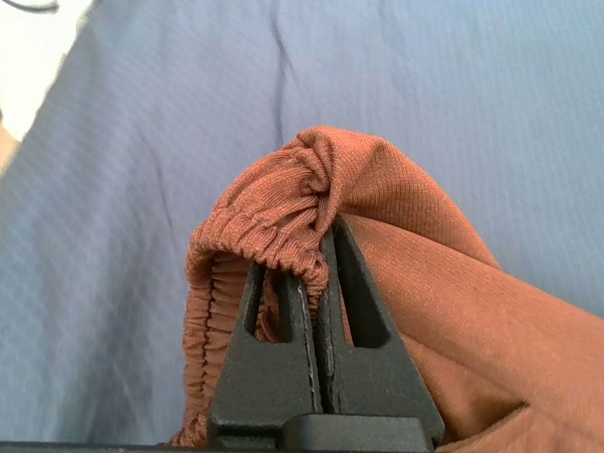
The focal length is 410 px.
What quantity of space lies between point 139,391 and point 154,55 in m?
0.218

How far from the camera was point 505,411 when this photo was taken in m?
0.163

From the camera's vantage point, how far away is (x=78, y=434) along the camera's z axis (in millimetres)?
163

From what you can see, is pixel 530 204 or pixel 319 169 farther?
pixel 530 204

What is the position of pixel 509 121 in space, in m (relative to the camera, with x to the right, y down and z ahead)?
(0.143, -0.073, 0.297)

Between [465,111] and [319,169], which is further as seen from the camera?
[465,111]

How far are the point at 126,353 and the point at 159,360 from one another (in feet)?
0.052

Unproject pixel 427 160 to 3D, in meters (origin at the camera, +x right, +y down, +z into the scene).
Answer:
(0.079, -0.042, 0.270)

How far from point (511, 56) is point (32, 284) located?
0.361m

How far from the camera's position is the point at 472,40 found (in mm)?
329

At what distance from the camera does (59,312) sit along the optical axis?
18.7 centimetres

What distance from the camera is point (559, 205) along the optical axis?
0.884ft

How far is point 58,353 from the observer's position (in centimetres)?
17.7

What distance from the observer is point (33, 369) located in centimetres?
17.2

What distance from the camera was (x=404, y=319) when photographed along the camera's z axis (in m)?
0.158

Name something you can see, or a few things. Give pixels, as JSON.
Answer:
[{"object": "elastic waistband", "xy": [267, 227]}]

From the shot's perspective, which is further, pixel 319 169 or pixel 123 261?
pixel 123 261

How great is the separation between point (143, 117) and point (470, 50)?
24.8 cm
